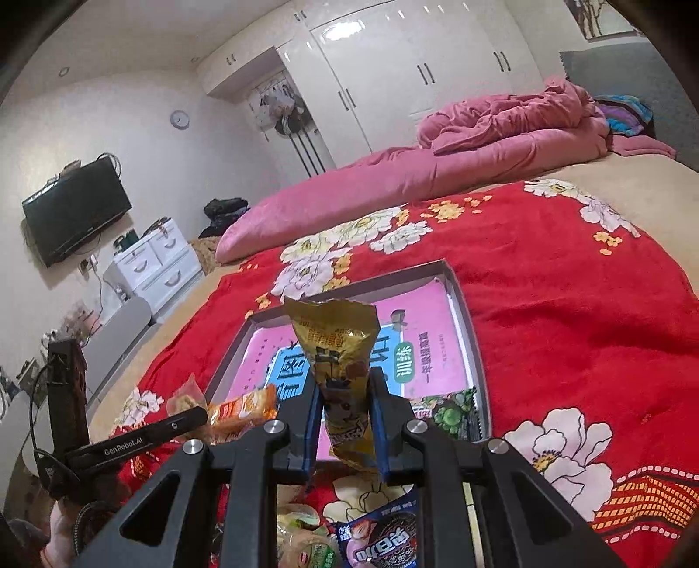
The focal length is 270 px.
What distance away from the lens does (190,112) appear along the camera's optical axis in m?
1.919

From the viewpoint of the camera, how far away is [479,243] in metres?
0.329

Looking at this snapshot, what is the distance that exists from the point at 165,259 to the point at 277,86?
2644 millimetres

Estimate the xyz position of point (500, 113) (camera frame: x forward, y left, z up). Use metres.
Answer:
(0.546, -0.460, 0.573)

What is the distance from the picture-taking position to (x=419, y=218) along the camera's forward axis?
46.8cm

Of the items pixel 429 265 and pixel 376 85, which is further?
pixel 376 85

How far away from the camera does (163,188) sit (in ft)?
5.622

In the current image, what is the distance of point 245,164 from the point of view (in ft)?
8.850

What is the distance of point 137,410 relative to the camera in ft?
1.137

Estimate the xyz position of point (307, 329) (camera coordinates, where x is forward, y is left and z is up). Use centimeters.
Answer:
(10.4, 1.5, -0.9)

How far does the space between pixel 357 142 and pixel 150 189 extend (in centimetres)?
195.8

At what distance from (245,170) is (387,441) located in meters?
3.303

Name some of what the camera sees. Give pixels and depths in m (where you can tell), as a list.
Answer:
- red floral blanket (568, 313): 0.187 m
- pink quilt (480, 144): 0.550 m
- grey tray (473, 346): 0.205 m
- orange-wrapped snack (242, 410): 0.238 m
- purple-and-blue packet (383, 539)
- yellow snack bag (335, 371): 0.098 m

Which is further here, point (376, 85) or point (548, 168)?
point (376, 85)

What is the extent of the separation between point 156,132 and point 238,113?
1.438 metres

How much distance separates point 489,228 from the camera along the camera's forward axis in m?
0.342

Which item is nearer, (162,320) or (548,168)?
(548,168)

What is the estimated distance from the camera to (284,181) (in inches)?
129.76
